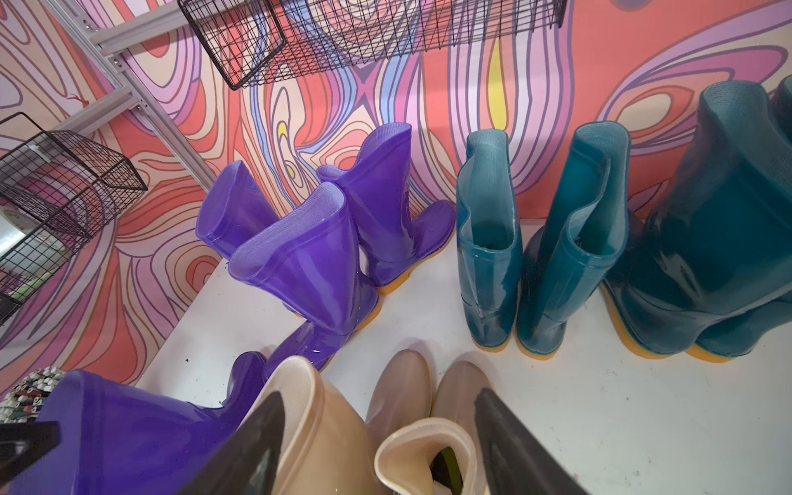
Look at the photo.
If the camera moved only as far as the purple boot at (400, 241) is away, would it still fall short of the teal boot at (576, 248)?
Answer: No
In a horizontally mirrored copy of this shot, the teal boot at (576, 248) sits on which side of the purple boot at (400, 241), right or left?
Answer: Left
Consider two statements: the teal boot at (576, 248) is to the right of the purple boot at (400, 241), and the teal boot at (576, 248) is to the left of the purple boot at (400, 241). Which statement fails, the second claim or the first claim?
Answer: The second claim
